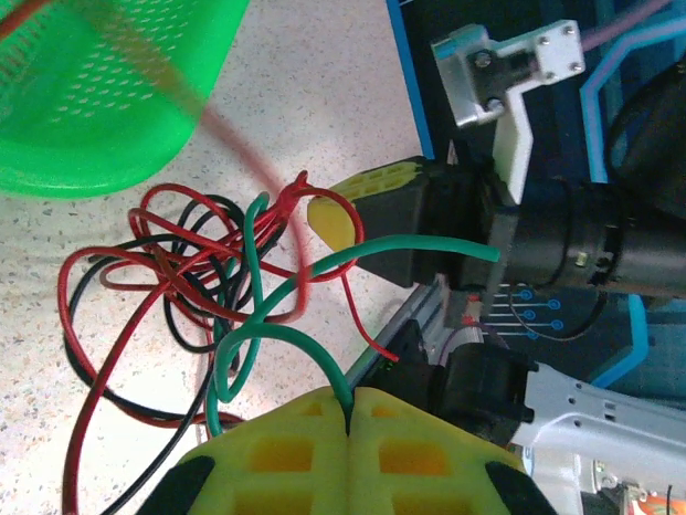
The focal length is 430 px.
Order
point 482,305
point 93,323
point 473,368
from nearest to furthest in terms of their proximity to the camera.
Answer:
1. point 482,305
2. point 93,323
3. point 473,368

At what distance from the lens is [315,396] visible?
0.278 ft

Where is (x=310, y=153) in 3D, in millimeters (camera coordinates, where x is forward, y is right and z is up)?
(403, -30, 98)

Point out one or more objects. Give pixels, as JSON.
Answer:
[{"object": "green cable", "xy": [431, 245]}]

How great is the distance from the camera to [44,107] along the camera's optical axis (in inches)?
8.23

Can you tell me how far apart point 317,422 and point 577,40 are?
0.554 feet

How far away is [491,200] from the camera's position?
18.9cm

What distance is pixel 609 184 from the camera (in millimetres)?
212

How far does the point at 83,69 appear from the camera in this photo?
21.8cm

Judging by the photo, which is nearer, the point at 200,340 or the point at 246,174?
the point at 200,340

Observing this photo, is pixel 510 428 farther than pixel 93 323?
Yes

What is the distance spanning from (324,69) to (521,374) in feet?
1.122

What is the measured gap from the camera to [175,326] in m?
0.274

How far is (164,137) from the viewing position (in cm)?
17.1

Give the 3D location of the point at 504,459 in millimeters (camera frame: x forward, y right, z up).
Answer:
(64, 24, -30)

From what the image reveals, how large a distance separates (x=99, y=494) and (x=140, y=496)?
25 millimetres

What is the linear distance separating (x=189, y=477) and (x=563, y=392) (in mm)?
374

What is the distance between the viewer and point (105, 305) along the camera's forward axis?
241mm
